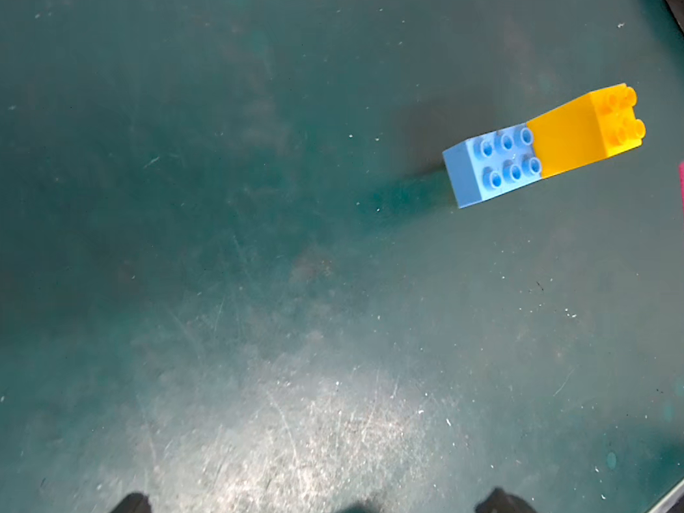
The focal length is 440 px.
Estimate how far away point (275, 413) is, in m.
0.226
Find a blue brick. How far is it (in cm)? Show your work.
Location: (493, 163)
Edges: (450, 178), (534, 152)
Size in the image = sqrt((534 - 450)^2 + (178 - 152)^2) = 88 px
Physical size: about 4.9 cm
Depth = focal length * physical size / size in the image = 440 * 4.9 / 88 = 24.5 cm
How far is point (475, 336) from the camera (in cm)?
28.8
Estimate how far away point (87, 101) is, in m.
0.201
